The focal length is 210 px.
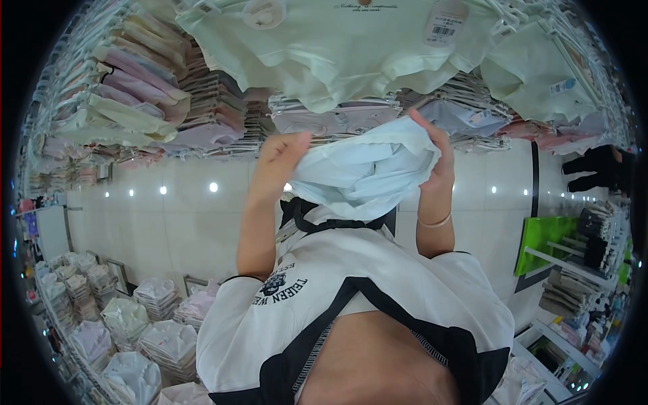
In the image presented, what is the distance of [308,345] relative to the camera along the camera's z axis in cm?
15.3

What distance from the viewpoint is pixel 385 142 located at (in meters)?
0.19

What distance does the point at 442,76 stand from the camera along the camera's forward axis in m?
0.20

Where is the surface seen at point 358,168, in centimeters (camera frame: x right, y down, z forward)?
(3.1, -4.3, 23.5)

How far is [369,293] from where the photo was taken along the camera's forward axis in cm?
19.8

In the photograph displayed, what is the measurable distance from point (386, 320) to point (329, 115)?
16.33 inches

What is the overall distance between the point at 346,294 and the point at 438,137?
0.627 ft

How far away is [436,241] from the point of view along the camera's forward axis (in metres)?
0.30

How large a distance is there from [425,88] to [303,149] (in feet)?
0.63

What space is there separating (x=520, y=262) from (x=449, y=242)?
6.685 feet

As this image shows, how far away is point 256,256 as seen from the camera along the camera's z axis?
30.0 cm

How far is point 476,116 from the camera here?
0.44 metres

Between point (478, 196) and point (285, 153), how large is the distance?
1.56 m

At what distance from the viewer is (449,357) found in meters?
0.12

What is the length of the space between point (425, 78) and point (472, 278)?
10.74 inches

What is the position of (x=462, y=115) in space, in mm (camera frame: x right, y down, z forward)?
(352, -244, 434)

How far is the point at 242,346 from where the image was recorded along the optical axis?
156 mm

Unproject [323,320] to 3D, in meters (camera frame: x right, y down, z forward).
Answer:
(-0.008, 0.109, 0.177)
